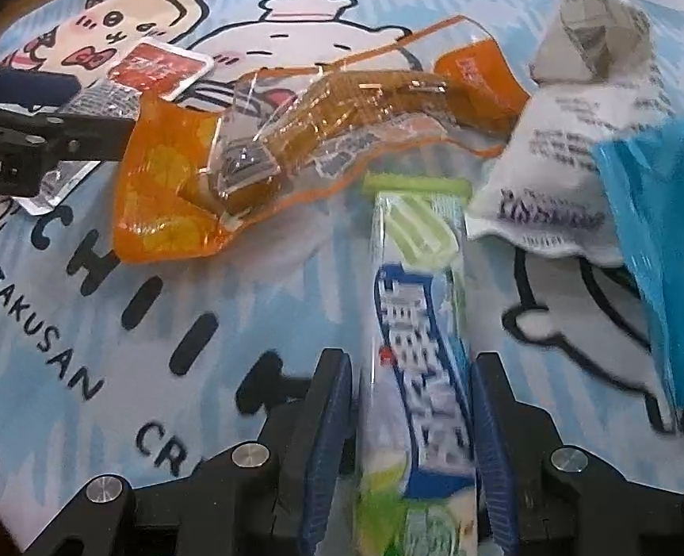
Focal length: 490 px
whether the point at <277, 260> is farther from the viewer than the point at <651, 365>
yes

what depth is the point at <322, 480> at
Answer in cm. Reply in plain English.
Relative to the camera, the point at <322, 480> sits at a depth of 8.2 cm.

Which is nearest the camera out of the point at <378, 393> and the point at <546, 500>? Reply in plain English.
Of the point at <378, 393> and the point at <546, 500>, the one in front from the camera's view is the point at <546, 500>.

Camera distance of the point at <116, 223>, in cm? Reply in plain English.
The z-distance from the camera to the point at <116, 223> is 14.8 cm.

